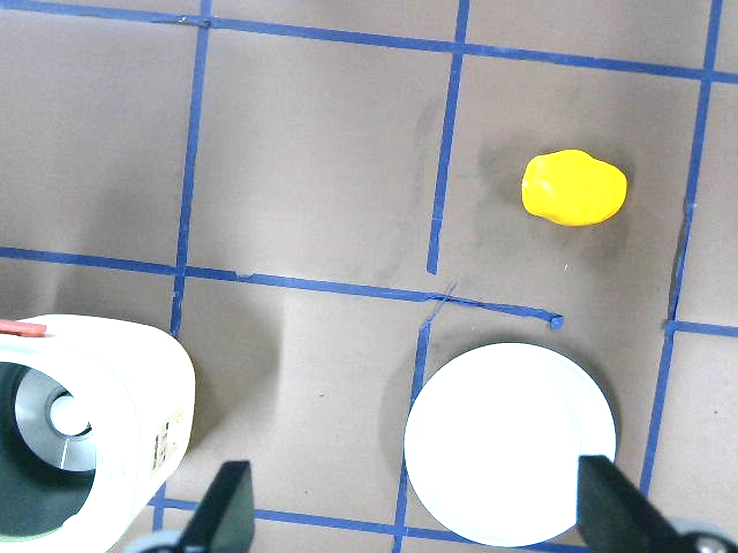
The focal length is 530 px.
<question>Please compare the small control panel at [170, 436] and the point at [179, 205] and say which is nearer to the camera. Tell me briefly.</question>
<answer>The small control panel at [170, 436].</answer>
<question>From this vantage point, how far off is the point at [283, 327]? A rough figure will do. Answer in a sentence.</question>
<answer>The point at [283, 327] sits about 53 cm away.</answer>
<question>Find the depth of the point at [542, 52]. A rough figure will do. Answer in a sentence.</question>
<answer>The camera is 50 cm from the point at [542, 52].</answer>
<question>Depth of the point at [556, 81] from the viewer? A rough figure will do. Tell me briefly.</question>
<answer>Depth: 50 cm.</answer>
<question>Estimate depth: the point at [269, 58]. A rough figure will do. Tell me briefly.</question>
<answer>Roughly 51 cm from the viewpoint.</answer>
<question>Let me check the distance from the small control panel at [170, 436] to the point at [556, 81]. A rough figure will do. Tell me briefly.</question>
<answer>About 47 cm apart.</answer>
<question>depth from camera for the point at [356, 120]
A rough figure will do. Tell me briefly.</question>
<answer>Roughly 51 cm.</answer>
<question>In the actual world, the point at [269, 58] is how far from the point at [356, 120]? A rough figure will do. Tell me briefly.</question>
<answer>Just about 10 cm.</answer>
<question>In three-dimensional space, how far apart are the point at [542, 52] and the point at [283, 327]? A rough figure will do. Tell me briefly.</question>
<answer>Roughly 36 cm.</answer>
